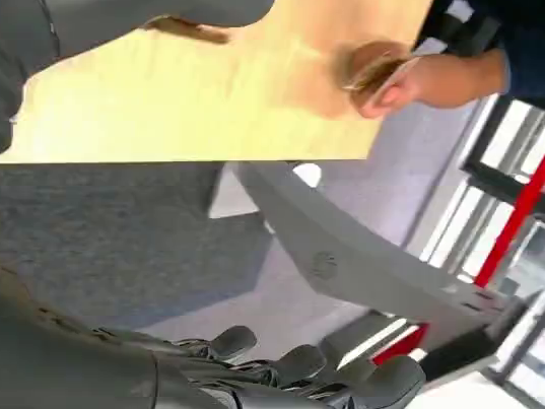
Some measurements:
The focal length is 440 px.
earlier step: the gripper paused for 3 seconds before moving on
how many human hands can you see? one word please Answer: one
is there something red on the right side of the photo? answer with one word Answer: yes
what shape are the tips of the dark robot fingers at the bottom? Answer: the fingertips are rounded.
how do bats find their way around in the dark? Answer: many bats use echolocation, making calls and listening for the echoes.
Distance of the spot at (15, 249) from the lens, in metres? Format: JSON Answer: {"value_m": 1.15}
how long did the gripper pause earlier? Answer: 3 seconds
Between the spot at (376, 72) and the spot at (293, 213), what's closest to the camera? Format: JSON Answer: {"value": "spot at (376, 72)"}
